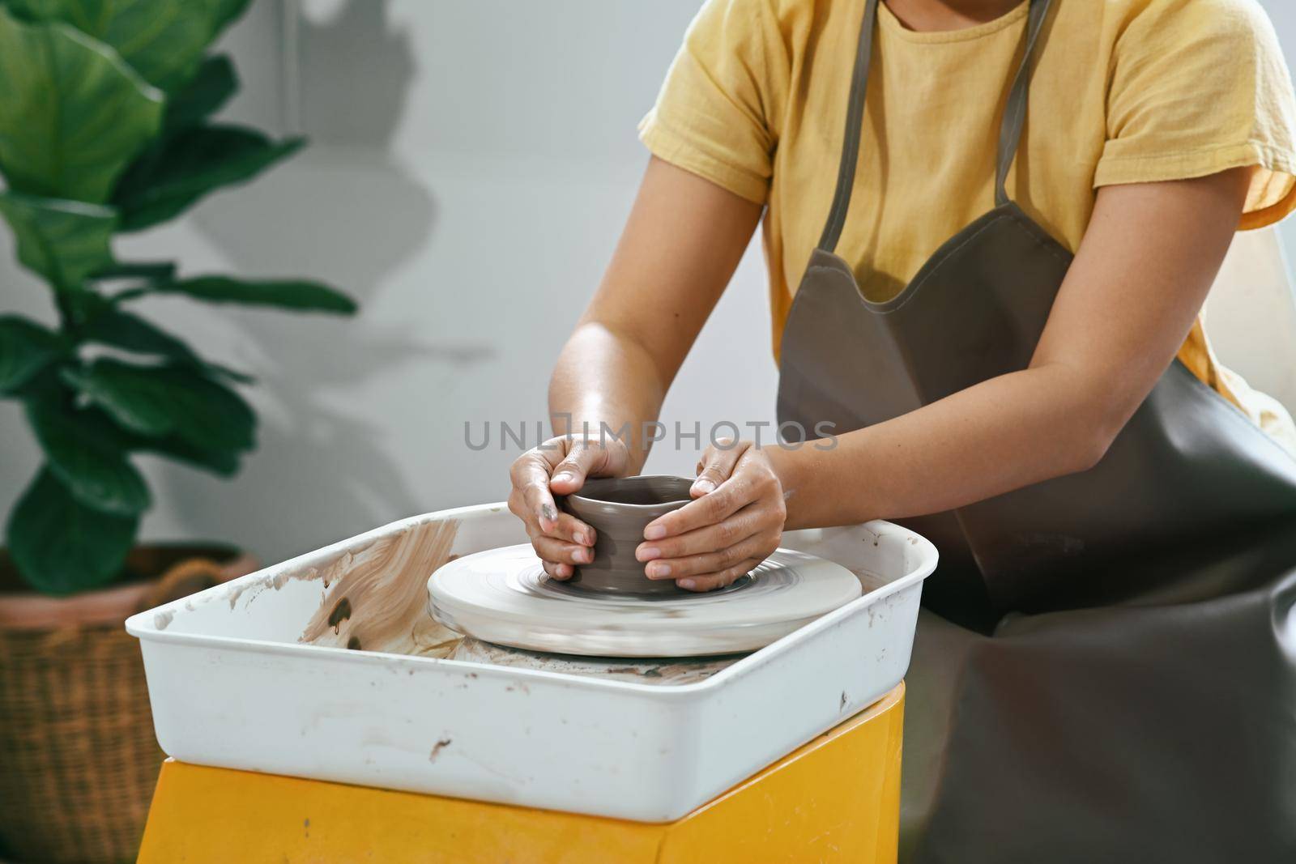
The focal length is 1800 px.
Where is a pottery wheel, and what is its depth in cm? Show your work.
Position in the image: (630, 622)
Opposite edges: (432, 606), (852, 598)
Size in the image = sqrt((852 - 432)^2 + (606 - 598)^2) = 420 px
Physical size ≈ 30.9 cm
Depth = focal length * physical size / size in the image = 1800 * 30.9 / 420 = 132.4 cm
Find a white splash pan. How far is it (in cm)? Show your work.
Position in the image: (515, 712)
Opposite edges: (152, 699), (904, 673)
Size in the image = sqrt((904 - 152)^2 + (699 - 673)^2) = 752 px
Physical size ≈ 47.1 cm
Depth = focal length * physical size / size in the image = 1800 * 47.1 / 752 = 112.7 cm
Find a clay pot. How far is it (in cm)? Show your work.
Position in the image: (624, 531)
Opposite edges: (607, 593), (638, 477)
Size in the image = sqrt((638 - 607)^2 + (593 - 477)^2) = 120 px
Physical size ≈ 9.3 cm
Depth = focal length * physical size / size in the image = 1800 * 9.3 / 120 = 139.5 cm
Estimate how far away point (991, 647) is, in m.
1.621
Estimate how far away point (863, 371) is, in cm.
173.5
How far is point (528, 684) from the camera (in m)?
1.081
